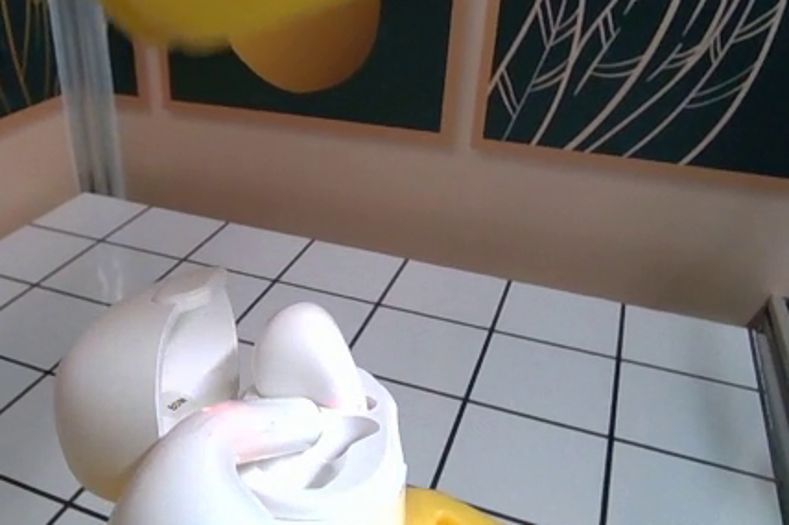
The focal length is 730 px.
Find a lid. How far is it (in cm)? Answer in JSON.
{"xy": [157, 358], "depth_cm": 7.2}
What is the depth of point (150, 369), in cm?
7.1
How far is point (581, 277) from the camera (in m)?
0.72
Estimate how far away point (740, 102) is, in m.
0.60
